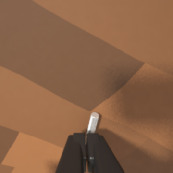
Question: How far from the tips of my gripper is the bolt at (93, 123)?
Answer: The bolt at (93, 123) is 0.011 m away.

